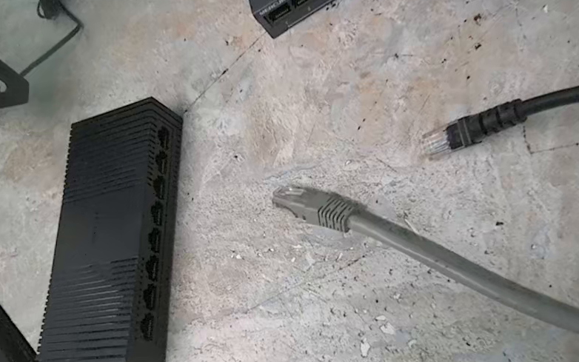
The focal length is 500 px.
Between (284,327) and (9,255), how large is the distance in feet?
0.737

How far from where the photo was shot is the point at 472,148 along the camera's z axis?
0.729ft

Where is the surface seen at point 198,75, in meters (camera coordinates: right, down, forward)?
(-0.057, -0.060, 0.319)

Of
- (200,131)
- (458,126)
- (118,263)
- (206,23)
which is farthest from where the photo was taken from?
(206,23)

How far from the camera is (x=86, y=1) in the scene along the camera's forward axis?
0.407m

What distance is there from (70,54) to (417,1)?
0.267 m

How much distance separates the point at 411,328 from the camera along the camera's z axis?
0.677 feet

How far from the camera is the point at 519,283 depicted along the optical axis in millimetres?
194

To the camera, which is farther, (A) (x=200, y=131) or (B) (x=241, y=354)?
(A) (x=200, y=131)

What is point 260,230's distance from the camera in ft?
0.846

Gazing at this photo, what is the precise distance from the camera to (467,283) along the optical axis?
194 millimetres

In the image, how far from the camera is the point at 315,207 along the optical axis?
233mm

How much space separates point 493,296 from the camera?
188mm

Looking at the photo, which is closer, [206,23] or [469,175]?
[469,175]

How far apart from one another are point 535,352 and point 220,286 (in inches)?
5.81

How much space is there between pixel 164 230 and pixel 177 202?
20mm

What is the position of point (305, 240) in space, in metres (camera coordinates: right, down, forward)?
(0.008, 0.028, 0.243)

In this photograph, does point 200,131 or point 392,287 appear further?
point 200,131

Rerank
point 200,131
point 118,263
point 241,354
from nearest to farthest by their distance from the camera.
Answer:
point 241,354 → point 118,263 → point 200,131

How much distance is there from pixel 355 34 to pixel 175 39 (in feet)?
0.431

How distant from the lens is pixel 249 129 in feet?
0.932

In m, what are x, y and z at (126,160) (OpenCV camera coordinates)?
(-0.092, -0.010, 0.284)

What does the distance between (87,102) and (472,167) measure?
0.882 ft
